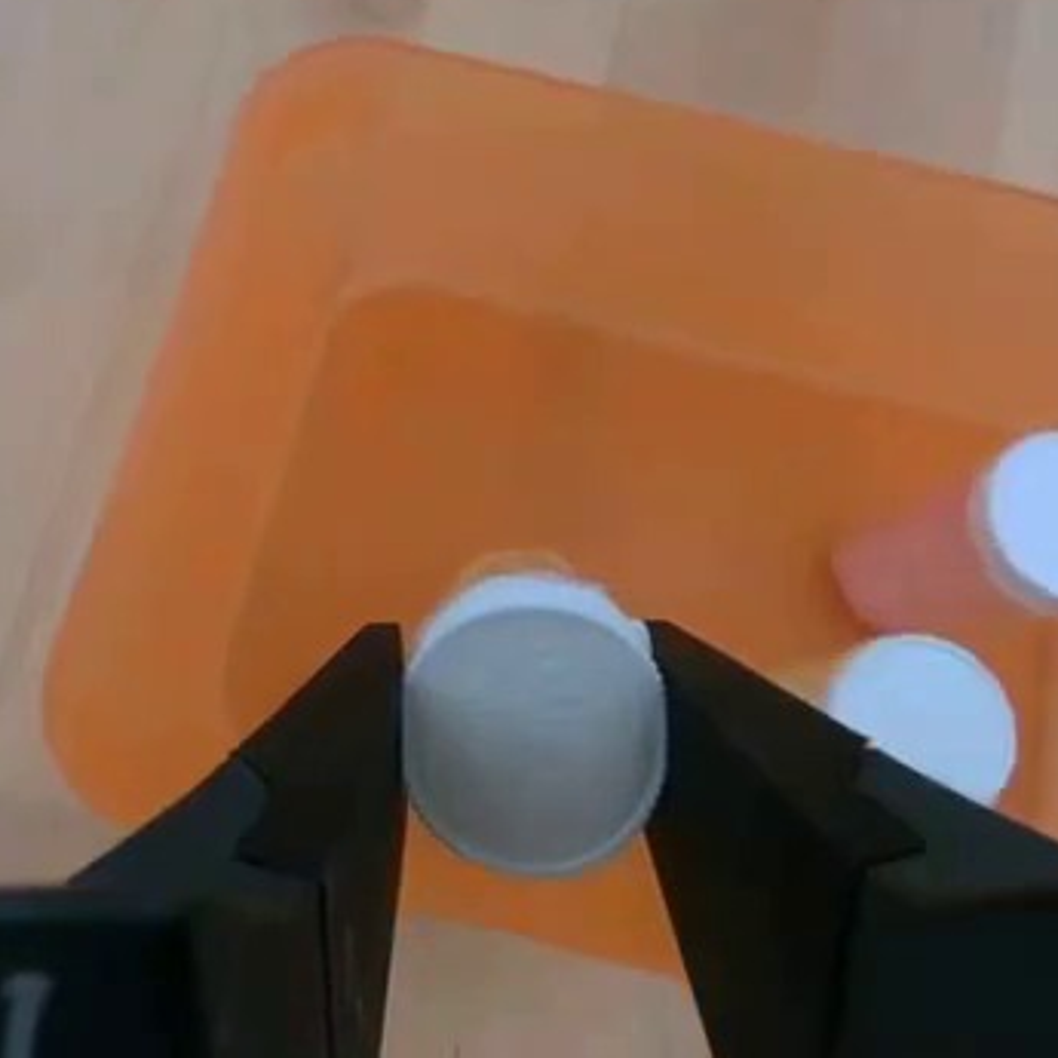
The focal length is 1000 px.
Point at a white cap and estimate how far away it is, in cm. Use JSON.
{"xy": [535, 703], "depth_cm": 8.8}
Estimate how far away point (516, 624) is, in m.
0.089
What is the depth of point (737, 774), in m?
0.075
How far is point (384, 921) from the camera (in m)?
0.086
